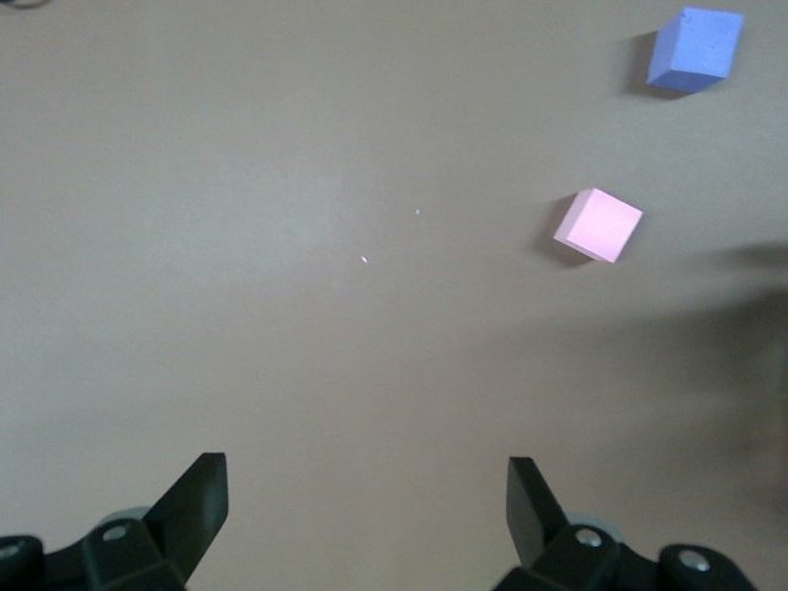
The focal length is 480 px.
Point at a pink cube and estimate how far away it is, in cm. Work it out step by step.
Pixel: (597, 227)
Edges: (569, 210), (627, 240)
Span in the image = sqrt((627 - 569)^2 + (240 - 210)^2) = 65 px
Real span: about 7.2 cm
Depth = focal length * real span / span in the image = 480 * 7.2 / 65 = 53.2 cm
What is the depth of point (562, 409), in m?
0.617
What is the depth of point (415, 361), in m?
0.621
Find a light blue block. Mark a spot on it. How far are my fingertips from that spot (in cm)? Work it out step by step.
Where the fingertips would meet: pixel (367, 481), depth: about 16.4 cm
Light blue block: pixel (696, 43), depth: about 49.0 cm
Ahead = object depth - fingertip depth = 49.0 - 16.4 = 32.6 cm
Right of the fingertips: about 31.9 cm
Down from the fingertips: about -32.8 cm
Straight-line distance = sqrt(ahead^2 + right^2 + down^2) = sqrt(32.6^2 + 31.9^2 + (-32.8)^2) = 56.2 cm
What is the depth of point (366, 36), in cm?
56.9
